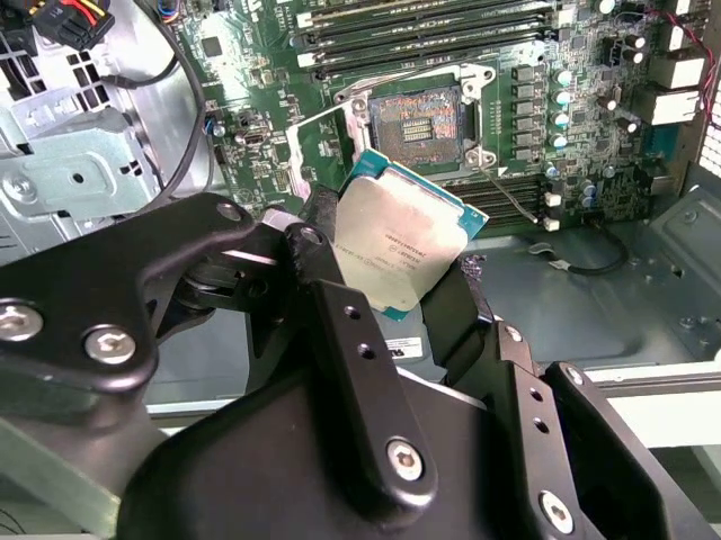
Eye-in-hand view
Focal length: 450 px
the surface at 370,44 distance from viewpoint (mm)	270
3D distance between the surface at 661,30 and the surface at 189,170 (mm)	321
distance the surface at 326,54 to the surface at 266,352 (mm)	229
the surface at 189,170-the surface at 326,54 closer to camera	surface at 326,54
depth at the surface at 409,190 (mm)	136
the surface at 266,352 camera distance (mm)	101
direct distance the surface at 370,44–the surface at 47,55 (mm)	188
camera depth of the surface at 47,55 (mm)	255
